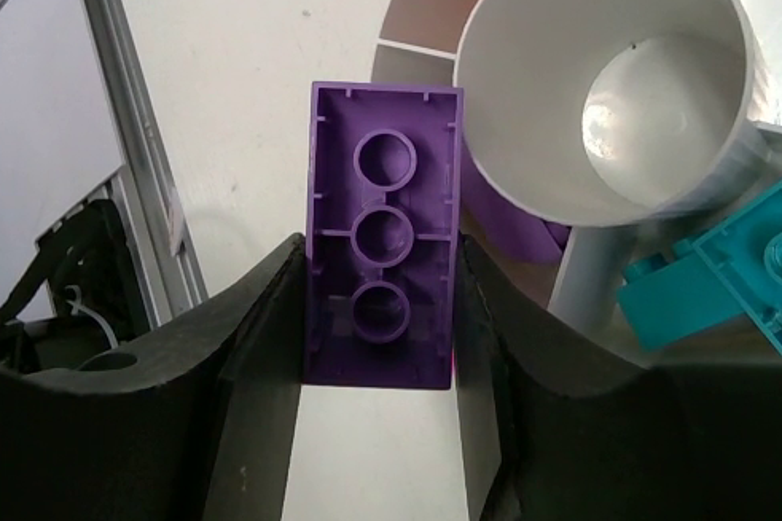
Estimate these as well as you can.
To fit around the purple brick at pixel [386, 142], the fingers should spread 3 cm.
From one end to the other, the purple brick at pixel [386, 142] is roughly 7 cm.
